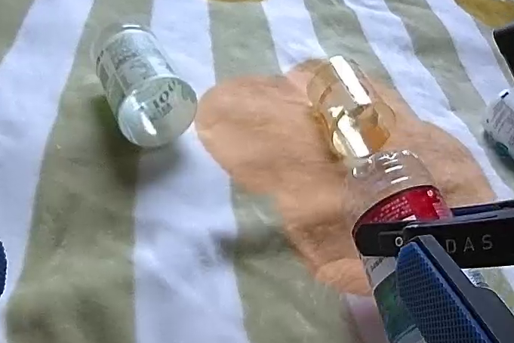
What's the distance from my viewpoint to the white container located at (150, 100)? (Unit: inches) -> Approx. 12.9in.
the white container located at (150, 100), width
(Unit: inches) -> Approx. 2.1in.
